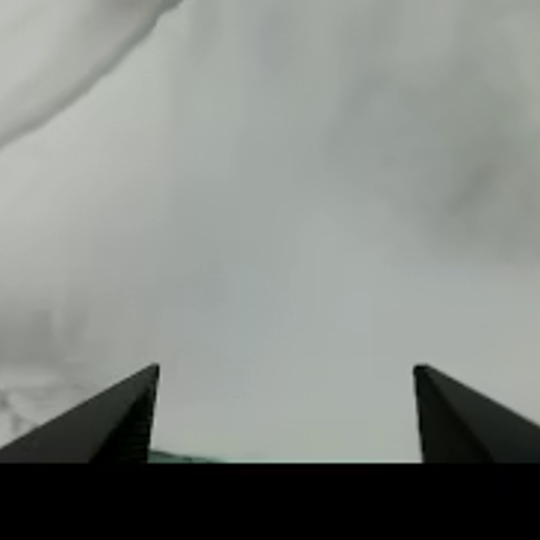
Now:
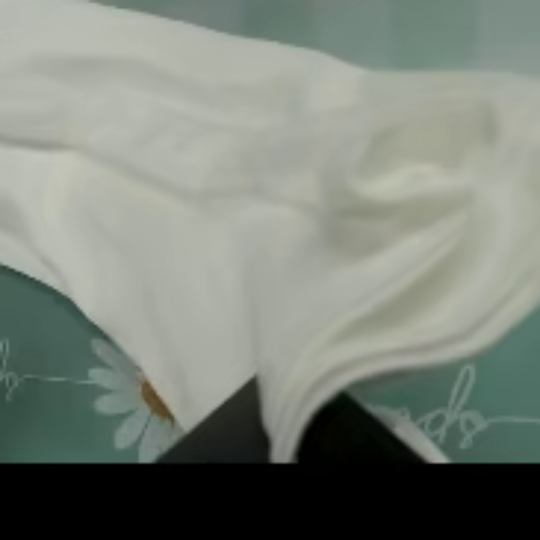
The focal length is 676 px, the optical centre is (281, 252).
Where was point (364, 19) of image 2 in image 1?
out of view
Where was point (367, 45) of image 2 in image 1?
out of view
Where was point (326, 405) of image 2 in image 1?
on the gripper
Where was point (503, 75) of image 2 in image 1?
out of view
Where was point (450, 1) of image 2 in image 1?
out of view
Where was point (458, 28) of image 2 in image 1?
out of view
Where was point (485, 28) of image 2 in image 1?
out of view
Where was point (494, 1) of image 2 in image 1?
out of view
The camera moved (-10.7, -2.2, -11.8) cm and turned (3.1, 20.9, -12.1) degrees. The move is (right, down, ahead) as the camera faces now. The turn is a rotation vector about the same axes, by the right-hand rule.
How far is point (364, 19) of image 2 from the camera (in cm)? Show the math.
Match in image 1: out of view, so can't triangulate
Depth by eye ≈ 33.2 cm
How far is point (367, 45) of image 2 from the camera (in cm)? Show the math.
Match in image 1: out of view, so can't triangulate
Depth by eye ≈ 33.3 cm
